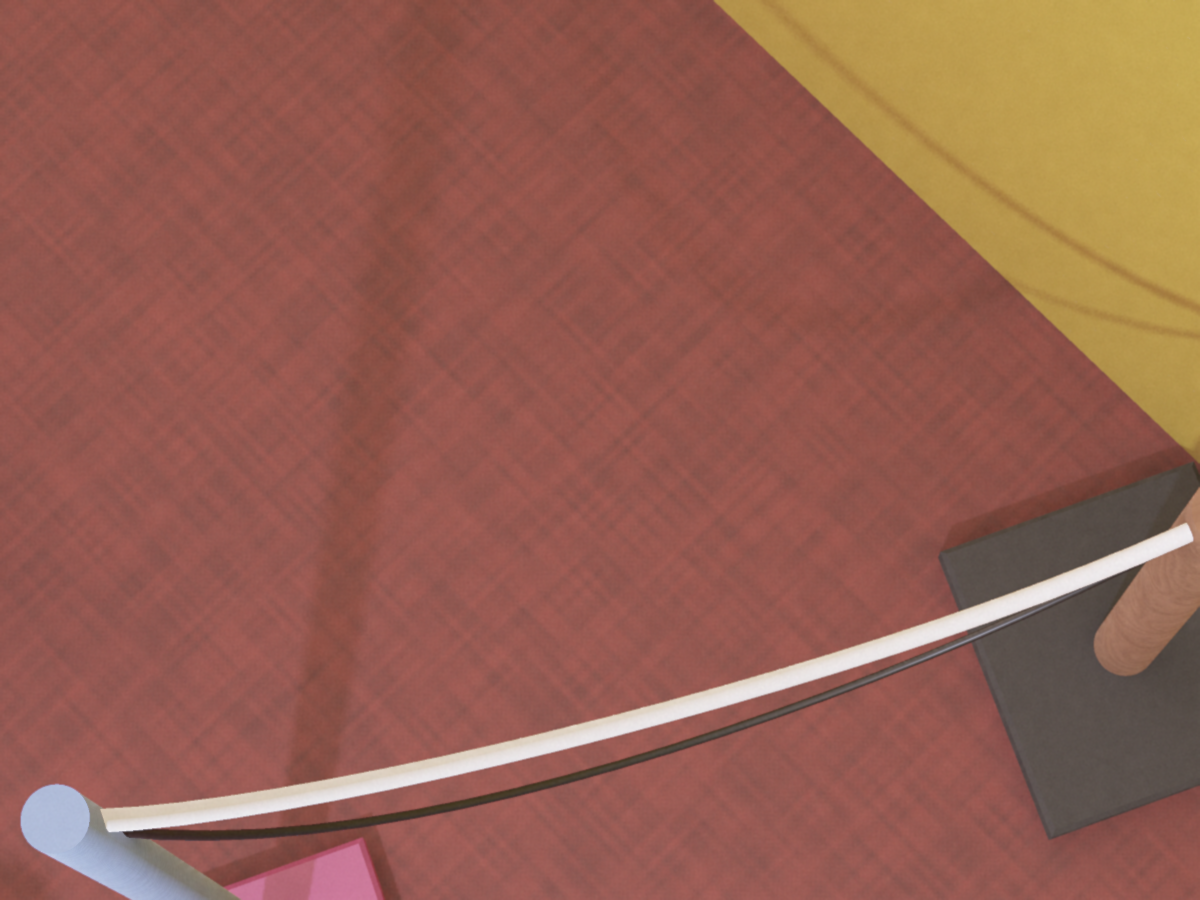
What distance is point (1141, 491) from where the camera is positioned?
1.190m

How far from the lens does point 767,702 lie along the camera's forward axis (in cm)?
119.0

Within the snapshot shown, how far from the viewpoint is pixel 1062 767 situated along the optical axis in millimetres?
1166

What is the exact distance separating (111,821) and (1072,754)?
19.46 inches

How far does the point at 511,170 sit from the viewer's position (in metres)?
1.245

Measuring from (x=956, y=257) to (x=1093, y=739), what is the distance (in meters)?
0.203

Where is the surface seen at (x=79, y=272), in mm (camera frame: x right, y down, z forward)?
(-211, -72, 1240)

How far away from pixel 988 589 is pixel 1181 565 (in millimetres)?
201

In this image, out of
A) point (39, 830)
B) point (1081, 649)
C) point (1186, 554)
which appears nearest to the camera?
point (39, 830)

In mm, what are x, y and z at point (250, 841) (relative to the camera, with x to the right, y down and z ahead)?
(-135, 151, 1183)

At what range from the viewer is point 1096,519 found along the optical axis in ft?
3.897

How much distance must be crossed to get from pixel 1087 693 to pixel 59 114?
1.565ft

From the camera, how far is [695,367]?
48.14 inches

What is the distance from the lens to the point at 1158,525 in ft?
3.893

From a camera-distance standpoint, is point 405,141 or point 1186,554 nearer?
point 1186,554

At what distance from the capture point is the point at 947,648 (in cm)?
101.2

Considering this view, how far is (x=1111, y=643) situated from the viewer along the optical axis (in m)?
1.138

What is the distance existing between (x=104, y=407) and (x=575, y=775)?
32.3 centimetres

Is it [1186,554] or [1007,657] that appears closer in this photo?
[1186,554]

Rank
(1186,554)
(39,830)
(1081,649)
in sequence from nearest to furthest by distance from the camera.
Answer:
(39,830) → (1186,554) → (1081,649)

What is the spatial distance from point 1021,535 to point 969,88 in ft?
0.622

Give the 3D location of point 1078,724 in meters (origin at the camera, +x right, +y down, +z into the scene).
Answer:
(0.183, 0.105, 1.169)

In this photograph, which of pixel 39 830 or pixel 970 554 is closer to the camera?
pixel 39 830
